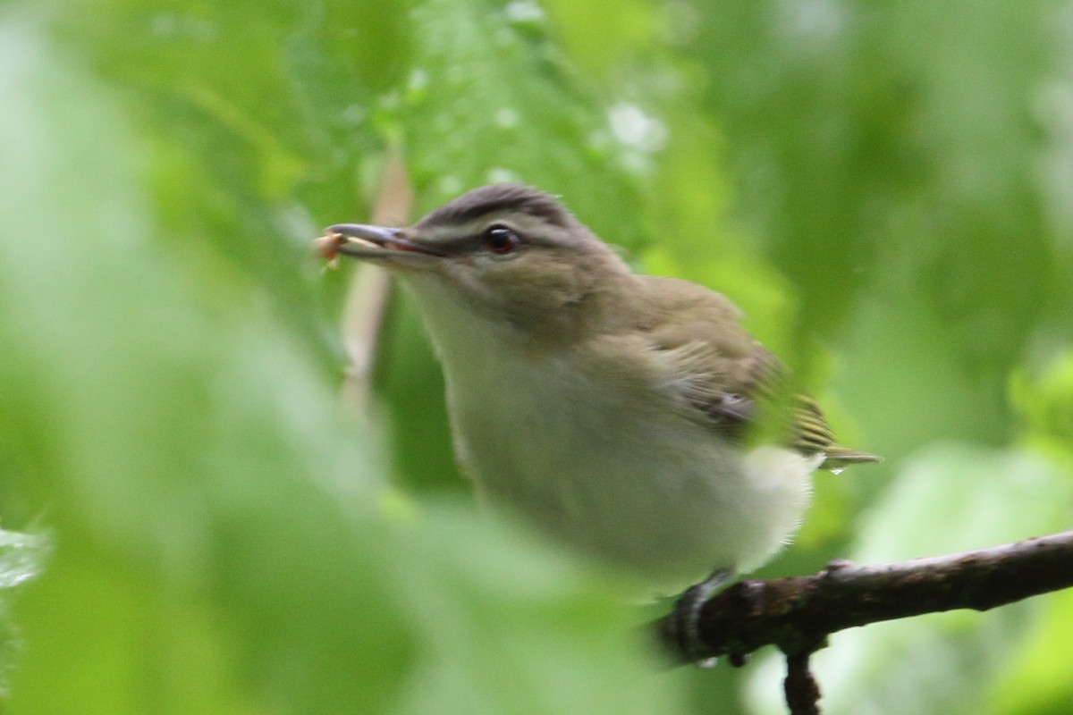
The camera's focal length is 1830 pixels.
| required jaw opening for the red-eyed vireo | 41 mm. |
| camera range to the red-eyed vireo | 255 mm. |
